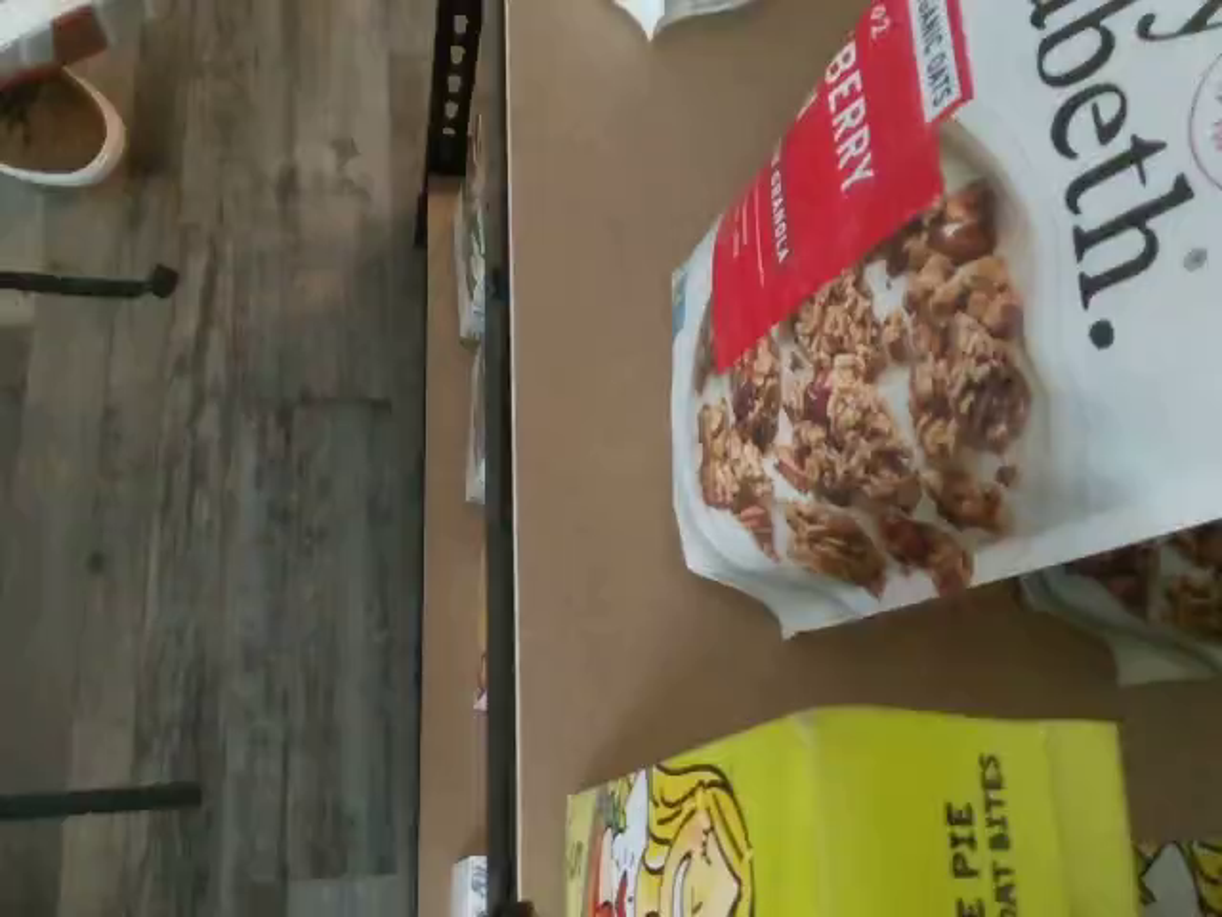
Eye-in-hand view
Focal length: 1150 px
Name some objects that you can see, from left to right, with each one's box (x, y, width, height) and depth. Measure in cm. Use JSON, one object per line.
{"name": "yellow snack box", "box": [565, 709, 575, 208], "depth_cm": 15.2}
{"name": "white granola bag", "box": [670, 0, 552, 632], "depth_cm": 21.6}
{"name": "white granola bag", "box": [1022, 522, 200, 162], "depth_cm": 29.8}

